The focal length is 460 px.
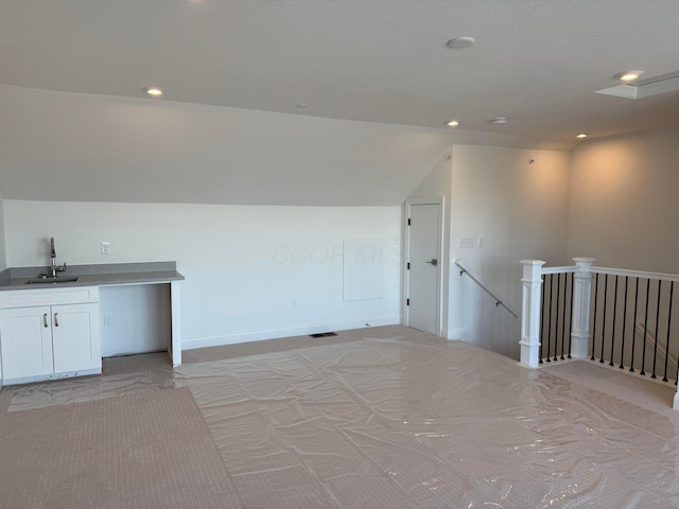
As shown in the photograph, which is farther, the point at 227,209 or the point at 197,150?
the point at 227,209

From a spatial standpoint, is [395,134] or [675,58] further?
[395,134]

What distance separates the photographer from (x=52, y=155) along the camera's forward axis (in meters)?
4.11

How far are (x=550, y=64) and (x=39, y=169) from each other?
4.32 m

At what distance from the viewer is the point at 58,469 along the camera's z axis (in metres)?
2.71

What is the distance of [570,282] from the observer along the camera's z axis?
6.68 metres

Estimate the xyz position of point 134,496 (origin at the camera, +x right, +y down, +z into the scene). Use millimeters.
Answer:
(-1093, 1291, 2443)

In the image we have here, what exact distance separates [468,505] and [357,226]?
4.04m

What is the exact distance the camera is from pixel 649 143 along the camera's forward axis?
534cm

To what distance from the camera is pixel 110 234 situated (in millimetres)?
4781

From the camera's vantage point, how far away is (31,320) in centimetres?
397

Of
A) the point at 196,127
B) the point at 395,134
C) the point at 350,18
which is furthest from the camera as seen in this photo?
the point at 395,134

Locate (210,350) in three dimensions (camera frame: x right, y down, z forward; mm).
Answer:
(-1438, 1071, 5117)

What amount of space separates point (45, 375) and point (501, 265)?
17.1 feet

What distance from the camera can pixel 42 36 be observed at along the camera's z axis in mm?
2518

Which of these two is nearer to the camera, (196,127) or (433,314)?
(196,127)

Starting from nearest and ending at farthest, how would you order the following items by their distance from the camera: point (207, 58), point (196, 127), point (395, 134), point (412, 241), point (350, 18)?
1. point (350, 18)
2. point (207, 58)
3. point (196, 127)
4. point (395, 134)
5. point (412, 241)

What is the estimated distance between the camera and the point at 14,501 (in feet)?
7.89

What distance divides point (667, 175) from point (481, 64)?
3561 millimetres

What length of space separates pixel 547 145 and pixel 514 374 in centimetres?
329

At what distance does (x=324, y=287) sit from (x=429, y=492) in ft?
11.7

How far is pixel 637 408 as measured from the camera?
3590 millimetres

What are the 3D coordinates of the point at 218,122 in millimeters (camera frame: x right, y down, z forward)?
(-1116, -1213, 4215)
